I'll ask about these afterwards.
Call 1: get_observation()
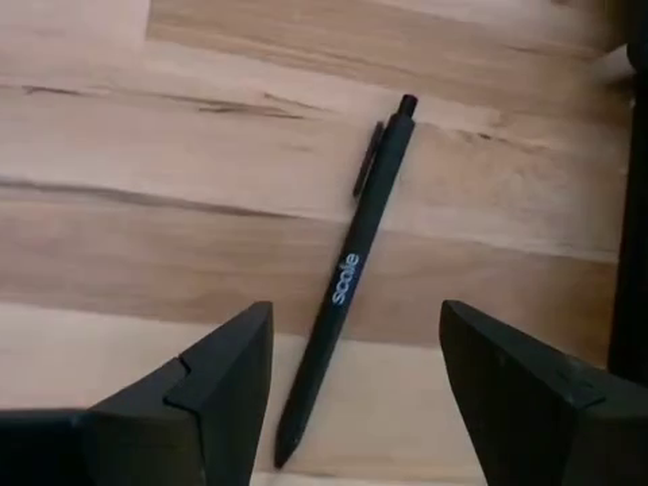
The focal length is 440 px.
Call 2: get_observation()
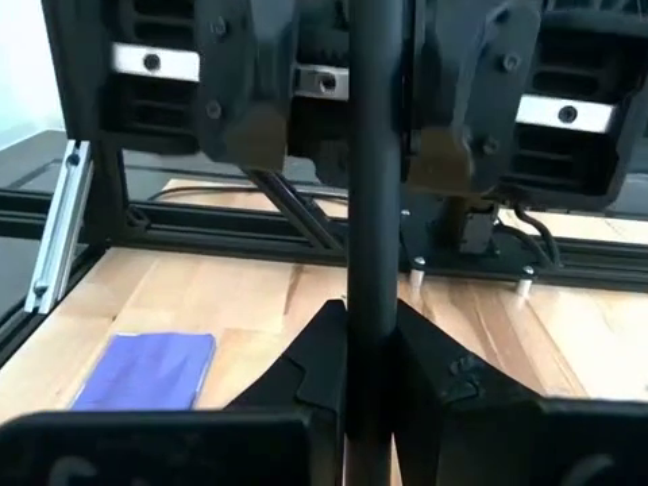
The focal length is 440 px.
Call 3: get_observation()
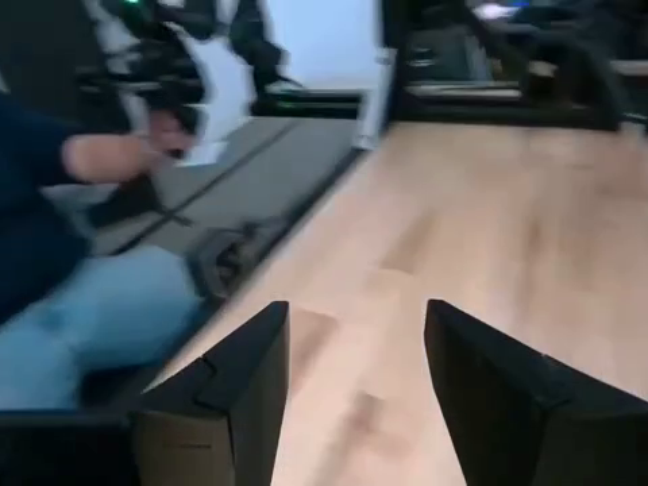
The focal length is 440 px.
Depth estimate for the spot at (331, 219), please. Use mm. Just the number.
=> 468
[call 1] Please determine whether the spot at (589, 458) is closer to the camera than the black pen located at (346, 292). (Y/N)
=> Y
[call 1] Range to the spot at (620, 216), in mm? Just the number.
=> 191
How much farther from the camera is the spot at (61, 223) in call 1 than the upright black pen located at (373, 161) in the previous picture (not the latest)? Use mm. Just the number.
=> 68
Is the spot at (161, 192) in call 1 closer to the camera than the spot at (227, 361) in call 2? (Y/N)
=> Y
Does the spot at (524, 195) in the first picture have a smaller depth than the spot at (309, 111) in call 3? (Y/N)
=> Y
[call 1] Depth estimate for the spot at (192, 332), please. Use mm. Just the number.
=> 155
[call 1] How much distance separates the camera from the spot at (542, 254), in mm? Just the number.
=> 184
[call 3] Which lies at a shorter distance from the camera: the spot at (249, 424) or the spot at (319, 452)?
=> spot at (249, 424)
